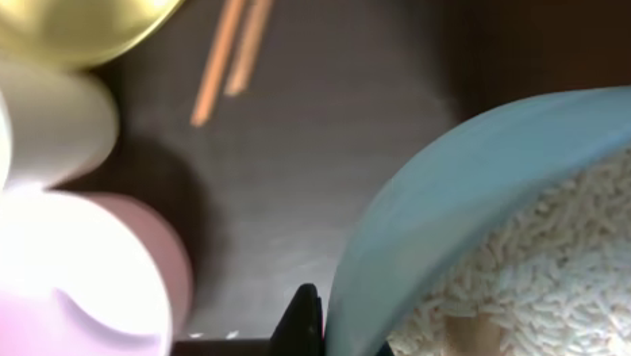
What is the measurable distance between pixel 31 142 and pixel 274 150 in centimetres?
11.2

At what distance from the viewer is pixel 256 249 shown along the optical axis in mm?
248

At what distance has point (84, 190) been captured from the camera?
26.6 cm

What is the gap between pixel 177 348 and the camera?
10.62 inches

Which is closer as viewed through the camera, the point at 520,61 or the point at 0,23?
the point at 520,61

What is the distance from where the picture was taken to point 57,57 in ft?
0.784

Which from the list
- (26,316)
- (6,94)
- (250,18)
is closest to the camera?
(6,94)

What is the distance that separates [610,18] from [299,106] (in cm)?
15.2

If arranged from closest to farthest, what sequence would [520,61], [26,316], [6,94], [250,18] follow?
[6,94], [520,61], [250,18], [26,316]

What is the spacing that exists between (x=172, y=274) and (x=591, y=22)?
23.9cm

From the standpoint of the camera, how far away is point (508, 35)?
20.4cm

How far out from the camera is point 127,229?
21.8cm

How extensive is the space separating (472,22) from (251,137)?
0.412 feet

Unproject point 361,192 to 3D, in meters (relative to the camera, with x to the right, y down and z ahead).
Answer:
(0.024, 0.008, 0.229)

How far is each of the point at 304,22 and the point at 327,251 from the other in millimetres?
121

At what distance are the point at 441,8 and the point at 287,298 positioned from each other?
17.2 centimetres

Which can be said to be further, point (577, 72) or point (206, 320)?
point (206, 320)

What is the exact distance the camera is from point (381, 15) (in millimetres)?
213

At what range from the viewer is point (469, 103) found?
212 millimetres

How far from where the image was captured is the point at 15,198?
0.682 ft

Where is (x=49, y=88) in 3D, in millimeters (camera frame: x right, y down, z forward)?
(-126, -42, 207)

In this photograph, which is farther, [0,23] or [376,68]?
[0,23]

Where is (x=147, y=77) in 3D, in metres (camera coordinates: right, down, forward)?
(-0.094, -0.056, 0.245)
